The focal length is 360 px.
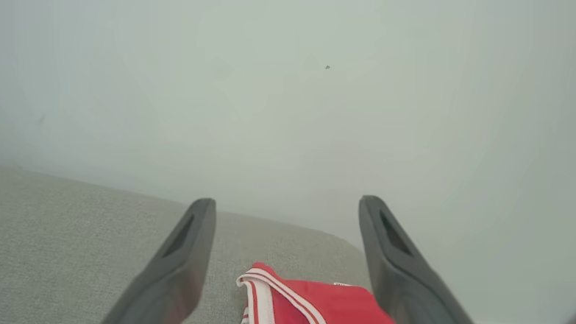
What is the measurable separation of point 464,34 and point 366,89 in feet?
0.548

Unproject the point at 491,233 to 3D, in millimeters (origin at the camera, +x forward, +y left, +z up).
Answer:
(736, -427, -150)

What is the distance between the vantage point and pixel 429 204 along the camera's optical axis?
68.7 cm

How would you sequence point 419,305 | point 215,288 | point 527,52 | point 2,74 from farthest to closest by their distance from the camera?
point 527,52
point 2,74
point 215,288
point 419,305

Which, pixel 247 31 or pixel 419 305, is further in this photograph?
pixel 247 31

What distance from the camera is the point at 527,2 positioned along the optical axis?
0.552 meters

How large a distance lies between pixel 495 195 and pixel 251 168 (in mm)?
480

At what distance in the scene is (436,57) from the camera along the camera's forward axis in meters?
0.571

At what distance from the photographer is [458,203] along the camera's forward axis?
0.694 m

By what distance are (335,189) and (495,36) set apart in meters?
0.349

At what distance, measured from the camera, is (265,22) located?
52.5 centimetres

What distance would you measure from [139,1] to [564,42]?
2.123 ft

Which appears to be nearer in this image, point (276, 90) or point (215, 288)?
point (215, 288)

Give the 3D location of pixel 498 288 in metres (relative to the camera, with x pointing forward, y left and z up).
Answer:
(0.813, -0.498, -0.297)

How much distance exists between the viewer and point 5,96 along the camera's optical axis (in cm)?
52.4

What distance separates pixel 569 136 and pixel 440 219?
27.9cm

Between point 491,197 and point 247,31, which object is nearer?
point 247,31

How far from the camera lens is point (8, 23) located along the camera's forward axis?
0.490 metres

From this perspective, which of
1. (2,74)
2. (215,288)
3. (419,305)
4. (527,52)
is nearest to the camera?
(419,305)

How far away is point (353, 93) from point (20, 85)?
480mm

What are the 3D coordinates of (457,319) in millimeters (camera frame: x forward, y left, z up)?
(67, -33, -31)

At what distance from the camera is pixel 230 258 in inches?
15.29

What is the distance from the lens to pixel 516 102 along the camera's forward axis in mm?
619
